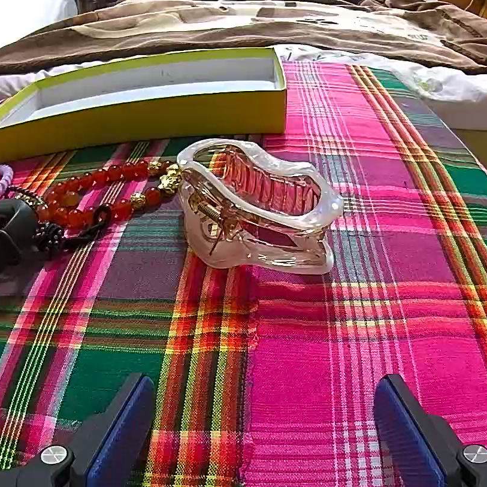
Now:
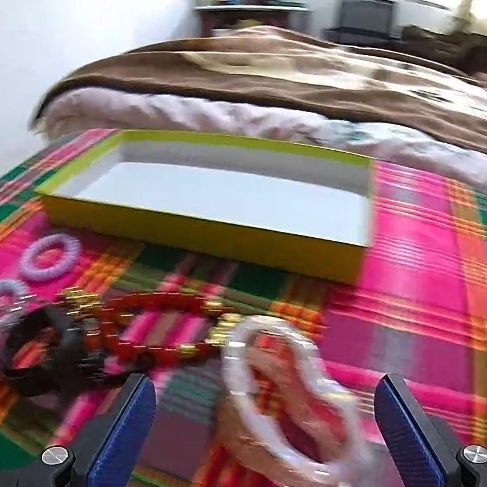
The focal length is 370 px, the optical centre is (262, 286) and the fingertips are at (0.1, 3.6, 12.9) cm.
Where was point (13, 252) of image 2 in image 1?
out of view
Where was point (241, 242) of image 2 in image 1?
[167, 117]
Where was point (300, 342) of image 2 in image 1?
[247, 144]
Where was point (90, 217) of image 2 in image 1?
[18, 144]
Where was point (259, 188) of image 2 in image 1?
[172, 92]
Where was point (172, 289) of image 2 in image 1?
[112, 166]
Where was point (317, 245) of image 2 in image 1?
[239, 99]
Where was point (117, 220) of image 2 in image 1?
[46, 135]
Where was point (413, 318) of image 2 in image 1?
[346, 146]
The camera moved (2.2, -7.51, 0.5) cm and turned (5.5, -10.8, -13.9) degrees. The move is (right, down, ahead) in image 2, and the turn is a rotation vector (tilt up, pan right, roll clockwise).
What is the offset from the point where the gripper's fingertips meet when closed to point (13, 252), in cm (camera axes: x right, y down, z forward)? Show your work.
In image 1: out of view, so can't triangulate
Estimated depth ≈ 26.8 cm
Right of the camera ≈ -21.7 cm
Down from the camera ≈ -2.9 cm
Offset = (right, down, depth) − fingertips = (-21.7, -2.9, 26.8) − (0.1, 3.6, 12.9) = (-21.8, -6.5, 13.9) cm
Between the fingers? no
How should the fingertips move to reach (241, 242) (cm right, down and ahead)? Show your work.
In image 1: (167, 117)
Lens distortion: too large to triangulate
Estimated depth ≈ 24.9 cm
Right of the camera = (x − centre x) × depth / focal length = (241 − 262) × 24.9 / 370 = -1.4 cm
Down from the camera = (y − centre y) × depth / focal length = (242 − 286) × 24.9 / 370 = -3.0 cm
Offset = (right, down, depth) − fingertips = (-1.4, -3.0, 24.9) − (0.1, 3.6, 12.9) = (-1.5, -6.6, 12.0) cm
Between the fingers? no
